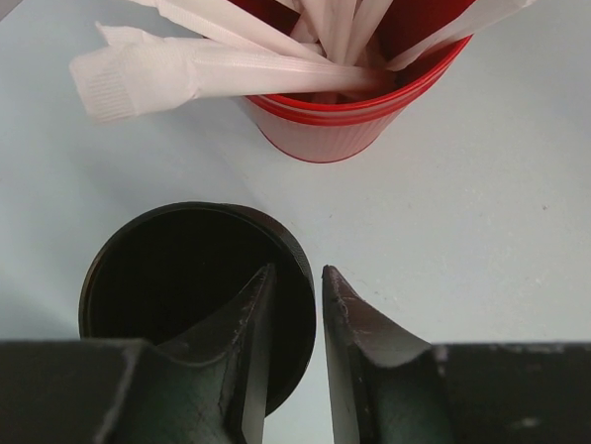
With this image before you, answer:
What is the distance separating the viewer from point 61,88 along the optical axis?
284 millimetres

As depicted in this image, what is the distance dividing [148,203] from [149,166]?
28 millimetres

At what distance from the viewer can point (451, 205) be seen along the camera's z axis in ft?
0.93

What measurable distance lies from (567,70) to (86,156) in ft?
1.17

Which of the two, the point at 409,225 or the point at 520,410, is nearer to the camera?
the point at 520,410

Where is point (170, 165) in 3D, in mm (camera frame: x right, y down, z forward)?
(-91, -42, 285)

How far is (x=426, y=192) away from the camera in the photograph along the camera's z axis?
0.927 ft

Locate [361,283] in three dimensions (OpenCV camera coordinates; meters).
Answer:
(0.049, 0.046, 0.286)

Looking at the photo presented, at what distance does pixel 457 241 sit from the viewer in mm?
284

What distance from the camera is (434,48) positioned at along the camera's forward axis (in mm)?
141

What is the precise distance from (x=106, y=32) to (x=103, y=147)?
0.22 meters

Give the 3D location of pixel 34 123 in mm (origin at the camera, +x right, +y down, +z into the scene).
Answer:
(-192, -72, 286)

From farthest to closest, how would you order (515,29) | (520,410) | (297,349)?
(515,29) → (297,349) → (520,410)

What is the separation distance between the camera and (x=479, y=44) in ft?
0.91

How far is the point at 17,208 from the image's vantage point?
0.947 ft

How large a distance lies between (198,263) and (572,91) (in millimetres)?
287

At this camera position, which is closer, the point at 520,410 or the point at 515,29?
the point at 520,410

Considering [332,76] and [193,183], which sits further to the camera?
[193,183]

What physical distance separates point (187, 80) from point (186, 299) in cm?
13.5

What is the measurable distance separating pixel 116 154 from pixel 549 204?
322mm

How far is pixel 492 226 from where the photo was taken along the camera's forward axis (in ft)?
0.93

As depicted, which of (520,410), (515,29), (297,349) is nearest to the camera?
(520,410)

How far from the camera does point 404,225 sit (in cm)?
28.4
